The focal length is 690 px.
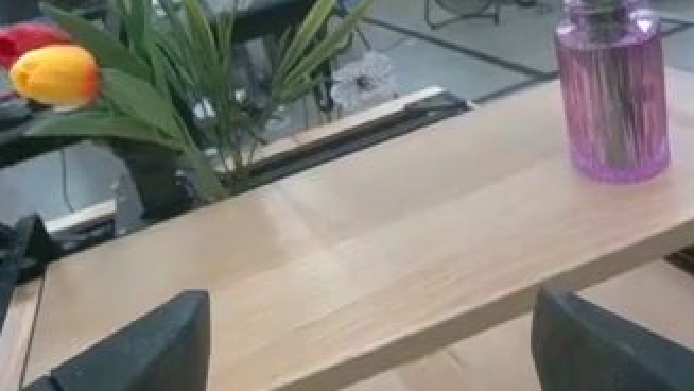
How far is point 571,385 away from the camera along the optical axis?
9.5cm

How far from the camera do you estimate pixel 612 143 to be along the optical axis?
0.320 meters

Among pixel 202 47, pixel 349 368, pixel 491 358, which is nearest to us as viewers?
pixel 349 368

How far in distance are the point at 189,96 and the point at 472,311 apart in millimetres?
247

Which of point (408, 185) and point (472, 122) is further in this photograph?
point (472, 122)

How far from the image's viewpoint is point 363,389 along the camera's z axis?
1.513 feet

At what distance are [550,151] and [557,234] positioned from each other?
87mm

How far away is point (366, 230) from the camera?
0.347 metres

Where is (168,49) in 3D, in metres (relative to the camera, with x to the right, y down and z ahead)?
(-0.109, -0.089, 0.414)

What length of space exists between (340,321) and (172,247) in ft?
0.471

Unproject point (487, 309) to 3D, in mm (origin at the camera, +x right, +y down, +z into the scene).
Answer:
(54, 44, 269)

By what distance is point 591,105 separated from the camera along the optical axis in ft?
1.048

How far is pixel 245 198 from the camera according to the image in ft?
1.391

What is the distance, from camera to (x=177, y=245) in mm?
387

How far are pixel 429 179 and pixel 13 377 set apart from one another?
22.7cm

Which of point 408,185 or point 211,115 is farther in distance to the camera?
point 211,115

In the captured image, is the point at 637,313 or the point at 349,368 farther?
the point at 637,313

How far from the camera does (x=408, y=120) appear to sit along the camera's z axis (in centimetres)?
85.3

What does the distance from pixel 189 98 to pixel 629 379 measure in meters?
0.386

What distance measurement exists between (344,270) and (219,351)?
0.224 feet

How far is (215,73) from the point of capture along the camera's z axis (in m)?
0.425

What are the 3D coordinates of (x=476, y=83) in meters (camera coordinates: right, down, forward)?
(0.659, -0.573, 3.586)

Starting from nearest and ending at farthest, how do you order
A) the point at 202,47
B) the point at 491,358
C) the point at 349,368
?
the point at 349,368
the point at 202,47
the point at 491,358
